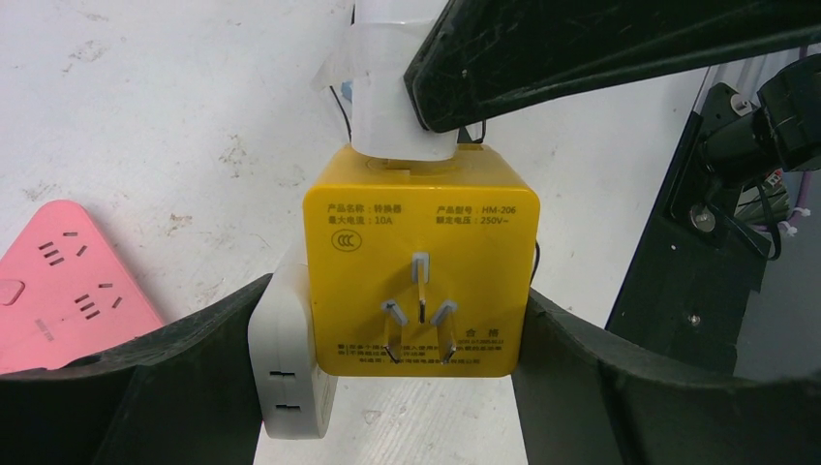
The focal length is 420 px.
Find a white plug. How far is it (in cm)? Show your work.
Location: (294, 387)
Endpoints: (272, 277), (309, 438)
Apparent size = sqrt((309 - 272)^2 + (438 - 277)^2) = 165 px
Real size ≈ 4.9 cm
Distance = focal length * real size / apparent size = 420 * 4.9 / 165 = 12.5 cm
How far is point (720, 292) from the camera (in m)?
0.41
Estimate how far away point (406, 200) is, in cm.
9.8
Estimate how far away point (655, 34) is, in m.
0.08
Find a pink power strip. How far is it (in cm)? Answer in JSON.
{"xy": [76, 307], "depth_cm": 25.8}
